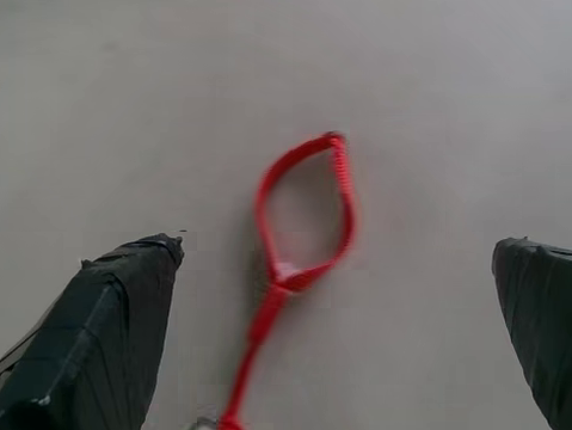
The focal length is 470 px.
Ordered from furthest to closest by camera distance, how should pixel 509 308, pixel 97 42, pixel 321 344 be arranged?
pixel 97 42 → pixel 321 344 → pixel 509 308

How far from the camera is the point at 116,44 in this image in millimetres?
170

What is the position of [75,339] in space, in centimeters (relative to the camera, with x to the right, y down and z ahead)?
(-2.7, 1.6, 6.1)

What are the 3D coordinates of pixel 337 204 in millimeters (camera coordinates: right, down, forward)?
(16, -3, 145)

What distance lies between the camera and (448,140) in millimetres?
149

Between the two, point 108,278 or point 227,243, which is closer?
point 108,278

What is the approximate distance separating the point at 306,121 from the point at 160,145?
0.162 ft

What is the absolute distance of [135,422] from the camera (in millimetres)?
76

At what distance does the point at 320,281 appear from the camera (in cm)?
13.6

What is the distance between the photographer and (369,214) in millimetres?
141

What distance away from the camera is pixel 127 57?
169 mm

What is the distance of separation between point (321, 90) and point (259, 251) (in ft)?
0.192

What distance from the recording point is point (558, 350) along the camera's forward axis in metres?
0.076

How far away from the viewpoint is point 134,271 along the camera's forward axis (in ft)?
0.258

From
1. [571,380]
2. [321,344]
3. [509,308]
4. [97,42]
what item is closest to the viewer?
[571,380]

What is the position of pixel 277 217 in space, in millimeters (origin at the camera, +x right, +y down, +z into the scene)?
(-3, 1, 144)

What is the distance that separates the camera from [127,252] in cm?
8.6

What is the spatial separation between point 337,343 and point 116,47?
129 millimetres

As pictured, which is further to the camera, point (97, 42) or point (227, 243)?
point (97, 42)

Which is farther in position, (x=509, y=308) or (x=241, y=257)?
(x=241, y=257)

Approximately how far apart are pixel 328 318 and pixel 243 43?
0.101 metres

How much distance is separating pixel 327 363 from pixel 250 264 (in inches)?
1.44
